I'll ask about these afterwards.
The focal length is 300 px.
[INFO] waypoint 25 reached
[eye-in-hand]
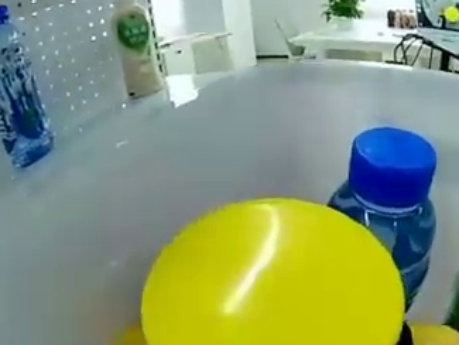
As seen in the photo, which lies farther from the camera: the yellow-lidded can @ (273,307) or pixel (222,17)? pixel (222,17)
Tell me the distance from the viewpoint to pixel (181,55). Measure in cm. 306.0 cm
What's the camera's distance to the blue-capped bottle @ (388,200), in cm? 10.8 cm
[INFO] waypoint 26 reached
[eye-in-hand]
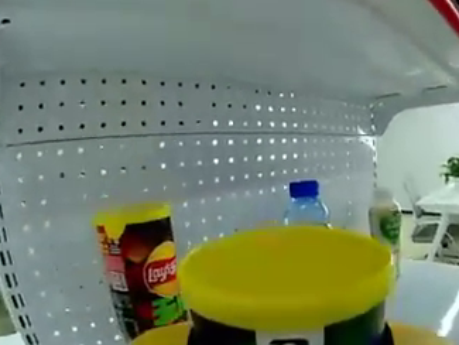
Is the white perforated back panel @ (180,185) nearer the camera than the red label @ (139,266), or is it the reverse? the red label
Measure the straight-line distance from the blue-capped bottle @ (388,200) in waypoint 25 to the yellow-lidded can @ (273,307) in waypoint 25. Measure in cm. 7.3 cm
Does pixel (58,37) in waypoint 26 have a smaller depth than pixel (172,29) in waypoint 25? yep
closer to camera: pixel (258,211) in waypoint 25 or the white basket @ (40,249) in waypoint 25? pixel (258,211) in waypoint 25
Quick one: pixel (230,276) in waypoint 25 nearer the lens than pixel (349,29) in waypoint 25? yep
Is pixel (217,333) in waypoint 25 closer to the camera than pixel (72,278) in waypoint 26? yep
